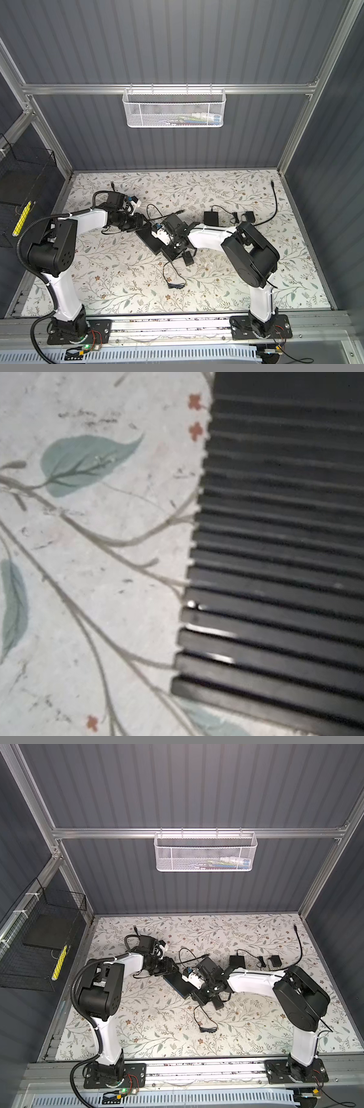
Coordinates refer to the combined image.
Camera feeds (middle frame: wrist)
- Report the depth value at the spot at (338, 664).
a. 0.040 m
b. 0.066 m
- b
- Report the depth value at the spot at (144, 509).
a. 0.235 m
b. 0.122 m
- b
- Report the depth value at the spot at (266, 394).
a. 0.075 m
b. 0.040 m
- a
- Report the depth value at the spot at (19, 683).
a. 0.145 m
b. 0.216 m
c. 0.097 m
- a
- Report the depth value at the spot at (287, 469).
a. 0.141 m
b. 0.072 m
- b
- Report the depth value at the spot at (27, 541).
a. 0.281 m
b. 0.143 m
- b
